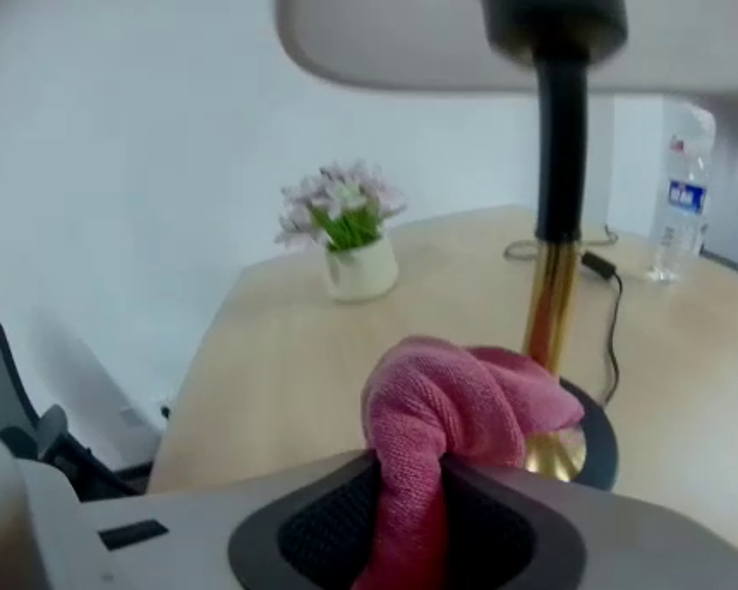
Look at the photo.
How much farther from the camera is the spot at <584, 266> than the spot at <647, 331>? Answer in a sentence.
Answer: The camera's distance to the spot at <584, 266> is greater than its distance to the spot at <647, 331> by 16.5 cm.
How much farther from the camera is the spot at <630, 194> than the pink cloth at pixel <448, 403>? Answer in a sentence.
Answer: The camera's distance to the spot at <630, 194> is greater than its distance to the pink cloth at pixel <448, 403> by 66.4 cm.
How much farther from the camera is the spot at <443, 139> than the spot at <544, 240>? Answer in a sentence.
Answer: The camera's distance to the spot at <443, 139> is greater than its distance to the spot at <544, 240> by 70.5 cm.
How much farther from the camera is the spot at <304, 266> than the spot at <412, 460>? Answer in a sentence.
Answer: The camera's distance to the spot at <304, 266> is greater than its distance to the spot at <412, 460> by 55.3 cm.
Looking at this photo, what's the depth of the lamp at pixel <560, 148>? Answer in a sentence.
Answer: The lamp at pixel <560, 148> sits 6.4 cm from the camera.
